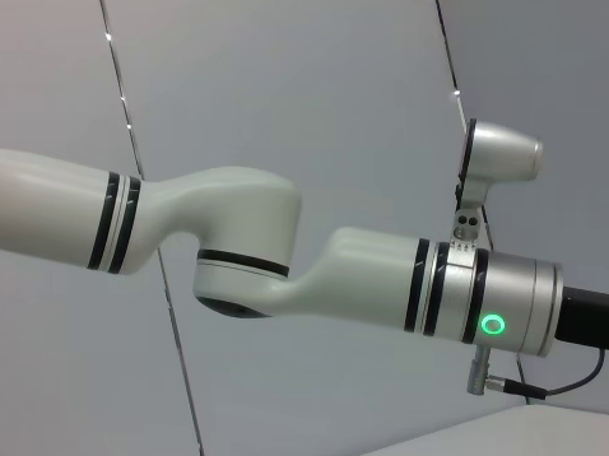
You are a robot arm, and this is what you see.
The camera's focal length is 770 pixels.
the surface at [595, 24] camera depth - 73 centimeters
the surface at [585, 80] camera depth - 75 centimeters
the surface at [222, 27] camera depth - 89 centimeters
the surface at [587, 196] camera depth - 78 centimeters
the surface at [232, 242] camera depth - 46 centimeters
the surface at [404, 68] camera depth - 94 centimeters
